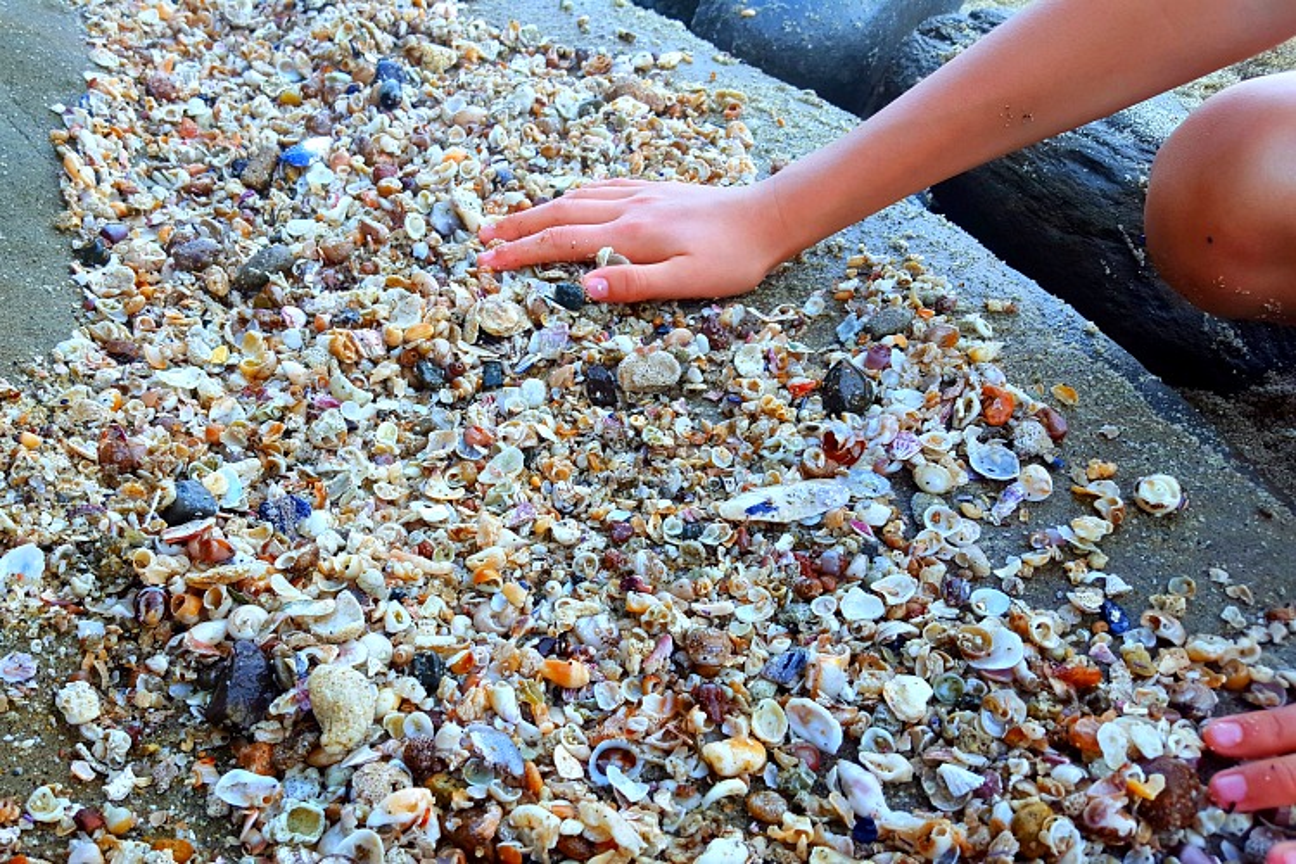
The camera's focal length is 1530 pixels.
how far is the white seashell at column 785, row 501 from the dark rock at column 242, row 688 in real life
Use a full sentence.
The vector from the dark rock at column 242, row 688 to the white seashell at column 785, row 501 has a length of 23 centimetres.
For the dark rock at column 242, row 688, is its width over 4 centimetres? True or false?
false
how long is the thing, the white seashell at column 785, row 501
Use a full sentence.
The longest measurement of the white seashell at column 785, row 501 is around 6 centimetres.
